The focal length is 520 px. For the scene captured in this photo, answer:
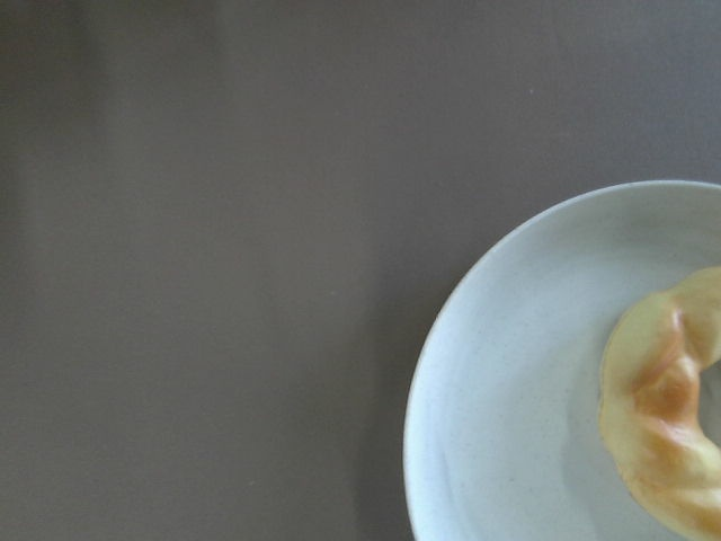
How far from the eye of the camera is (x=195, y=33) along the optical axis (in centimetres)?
27.8

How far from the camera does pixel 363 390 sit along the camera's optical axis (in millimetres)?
260

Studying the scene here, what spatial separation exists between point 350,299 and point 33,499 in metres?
0.184

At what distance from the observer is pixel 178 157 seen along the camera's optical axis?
0.888 feet

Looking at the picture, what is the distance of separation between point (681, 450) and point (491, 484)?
0.255ft

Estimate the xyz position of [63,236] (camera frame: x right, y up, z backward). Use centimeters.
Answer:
(-15.1, 1.9, -26.6)

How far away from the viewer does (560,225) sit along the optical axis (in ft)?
0.770

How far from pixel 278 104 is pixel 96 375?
166 mm

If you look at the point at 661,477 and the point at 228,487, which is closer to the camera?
the point at 661,477

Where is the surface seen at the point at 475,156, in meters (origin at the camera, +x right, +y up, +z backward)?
(0.060, 0.061, -0.272)

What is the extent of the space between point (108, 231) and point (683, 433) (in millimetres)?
275

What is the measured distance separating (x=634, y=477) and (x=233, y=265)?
0.661ft

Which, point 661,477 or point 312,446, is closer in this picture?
point 661,477

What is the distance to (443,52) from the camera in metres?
0.278

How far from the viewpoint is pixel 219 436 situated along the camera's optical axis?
0.844 ft

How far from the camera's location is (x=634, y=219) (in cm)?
23.9

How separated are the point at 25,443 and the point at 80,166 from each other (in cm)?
14.1

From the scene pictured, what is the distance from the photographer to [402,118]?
0.897ft

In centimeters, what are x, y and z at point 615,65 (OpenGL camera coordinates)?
(13.5, 11.0, -27.8)

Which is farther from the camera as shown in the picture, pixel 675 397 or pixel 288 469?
pixel 288 469

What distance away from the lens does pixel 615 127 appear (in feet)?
0.900
